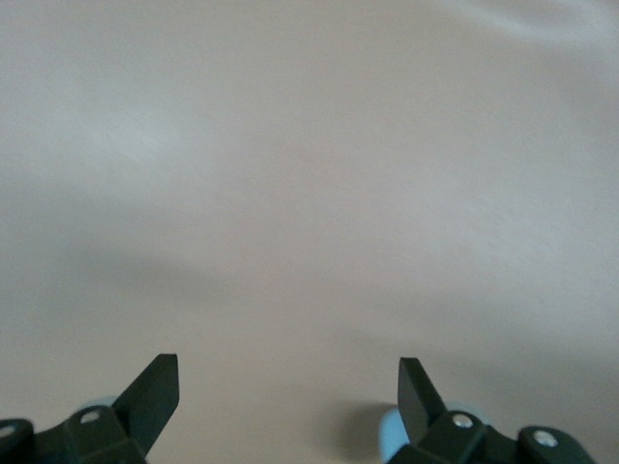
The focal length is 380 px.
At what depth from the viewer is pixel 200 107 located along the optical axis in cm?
43.1

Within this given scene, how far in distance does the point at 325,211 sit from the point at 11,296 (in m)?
0.386

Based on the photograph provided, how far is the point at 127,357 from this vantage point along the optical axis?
44.7 centimetres

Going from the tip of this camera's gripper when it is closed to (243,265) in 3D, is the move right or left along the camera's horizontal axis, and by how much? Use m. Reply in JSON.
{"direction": "left", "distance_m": 0.071}

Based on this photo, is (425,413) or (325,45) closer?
(425,413)

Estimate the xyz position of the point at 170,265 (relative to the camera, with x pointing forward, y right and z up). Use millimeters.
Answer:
(441, -167, -34)

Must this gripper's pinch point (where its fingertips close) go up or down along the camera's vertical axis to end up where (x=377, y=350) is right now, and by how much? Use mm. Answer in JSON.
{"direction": "down", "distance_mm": 75}

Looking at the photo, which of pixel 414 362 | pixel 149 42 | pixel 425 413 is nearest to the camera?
pixel 425 413

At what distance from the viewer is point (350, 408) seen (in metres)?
0.453

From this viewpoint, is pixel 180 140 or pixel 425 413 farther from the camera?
pixel 180 140

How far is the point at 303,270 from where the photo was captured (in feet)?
1.454

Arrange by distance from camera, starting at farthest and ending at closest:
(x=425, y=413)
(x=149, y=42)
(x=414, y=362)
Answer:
(x=149, y=42) → (x=414, y=362) → (x=425, y=413)

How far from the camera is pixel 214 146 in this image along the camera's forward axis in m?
0.434

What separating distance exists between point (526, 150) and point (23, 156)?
588 mm

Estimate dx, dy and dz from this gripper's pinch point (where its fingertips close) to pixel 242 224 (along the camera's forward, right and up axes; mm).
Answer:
(275, -72, 76)

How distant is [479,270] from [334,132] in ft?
0.776

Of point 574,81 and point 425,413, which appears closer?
point 425,413

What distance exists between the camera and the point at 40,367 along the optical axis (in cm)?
44.6

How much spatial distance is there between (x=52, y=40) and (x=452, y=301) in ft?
1.816

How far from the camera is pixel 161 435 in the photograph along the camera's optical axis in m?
0.453

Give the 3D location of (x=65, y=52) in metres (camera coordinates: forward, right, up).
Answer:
(0.426, -0.283, 0.210)

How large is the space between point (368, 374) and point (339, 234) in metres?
0.173

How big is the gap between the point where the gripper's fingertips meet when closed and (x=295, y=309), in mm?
283

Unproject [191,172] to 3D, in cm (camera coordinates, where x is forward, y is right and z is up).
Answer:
(43.5, -14.0, 7.4)

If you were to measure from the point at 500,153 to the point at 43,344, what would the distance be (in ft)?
1.933

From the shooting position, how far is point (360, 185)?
438 millimetres

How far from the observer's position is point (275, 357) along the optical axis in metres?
0.449
